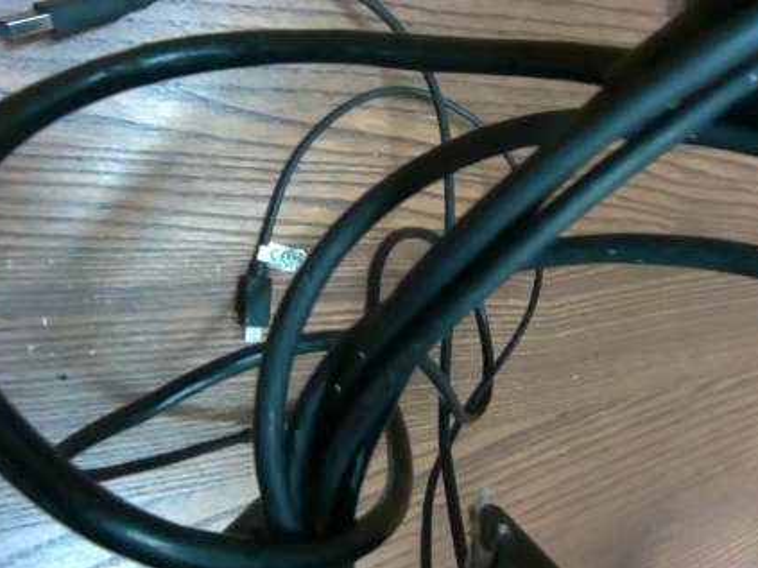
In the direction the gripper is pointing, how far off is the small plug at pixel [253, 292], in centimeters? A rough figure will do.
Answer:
15 cm in the pointing direction.
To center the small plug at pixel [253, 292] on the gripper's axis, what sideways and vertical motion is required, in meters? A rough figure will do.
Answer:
Move 0.05 m to the left and 0.02 m down.
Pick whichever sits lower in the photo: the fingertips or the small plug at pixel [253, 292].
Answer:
The fingertips are lower in the photo.
